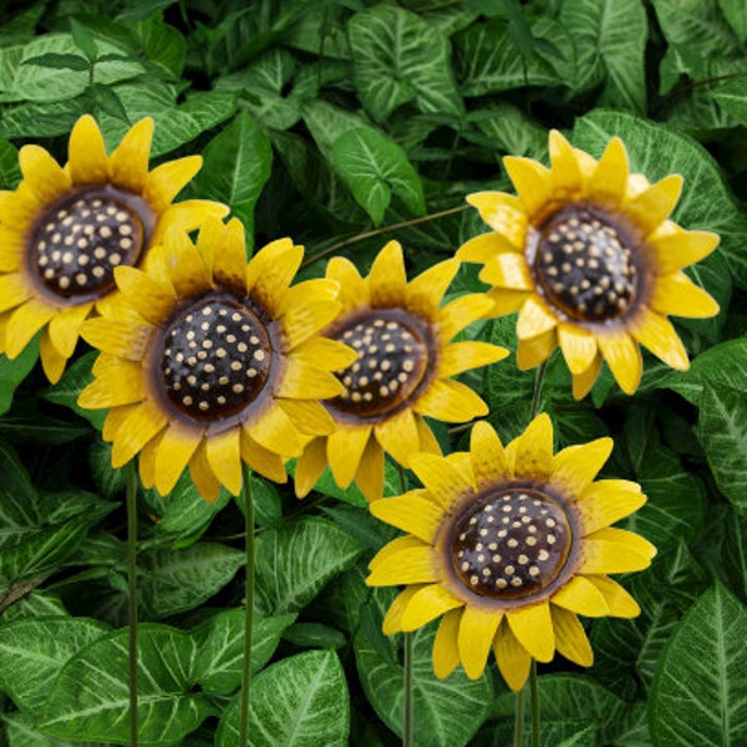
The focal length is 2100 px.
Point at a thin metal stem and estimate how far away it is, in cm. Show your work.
Location: (247, 608)
Opposite edges: (244, 745), (247, 466)
Size in the image = sqrt((247 - 244)^2 + (745 - 466)^2) = 279 px
Physical size ≈ 18.7 cm
Distance = focal length * physical size / size in the image = 2100 * 18.7 / 279 = 140.8 cm
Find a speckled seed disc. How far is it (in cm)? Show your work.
Location: (511, 543)
Opposite edges: (456, 570), (565, 517)
Size in the image = sqrt((565 - 456)^2 + (570 - 517)^2) = 121 px
Physical size ≈ 7.9 cm
Distance = focal length * physical size / size in the image = 2100 * 7.9 / 121 = 137.1 cm
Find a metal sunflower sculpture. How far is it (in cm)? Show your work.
Location: (213, 361)
Opposite edges: (143, 483), (285, 239)
Size in the image = sqrt((285 - 143)^2 + (483 - 239)^2) = 282 px
Physical size ≈ 18.2 cm
Distance = focal length * physical size / size in the image = 2100 * 18.2 / 282 = 135.5 cm
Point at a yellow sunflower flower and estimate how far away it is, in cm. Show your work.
Location: (509, 552)
Opposite edges: (385, 619), (639, 492)
Size in the image = sqrt((639 - 385)^2 + (619 - 492)^2) = 284 px
Physical size ≈ 18.5 cm
Distance = focal length * physical size / size in the image = 2100 * 18.5 / 284 = 136.8 cm
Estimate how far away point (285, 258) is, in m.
1.346
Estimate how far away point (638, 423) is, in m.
2.016
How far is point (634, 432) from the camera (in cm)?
201.0
